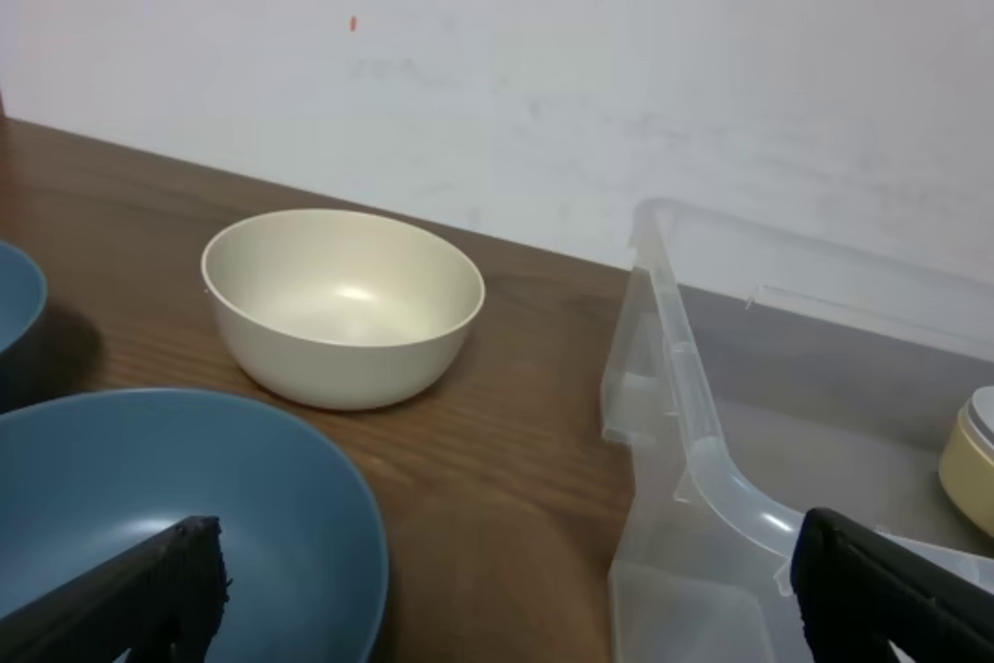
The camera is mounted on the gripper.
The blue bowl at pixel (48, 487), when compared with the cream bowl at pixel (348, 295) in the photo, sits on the left.
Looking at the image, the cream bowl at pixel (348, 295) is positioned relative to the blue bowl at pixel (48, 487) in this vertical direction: up.
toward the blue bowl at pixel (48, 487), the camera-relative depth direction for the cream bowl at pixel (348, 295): closer
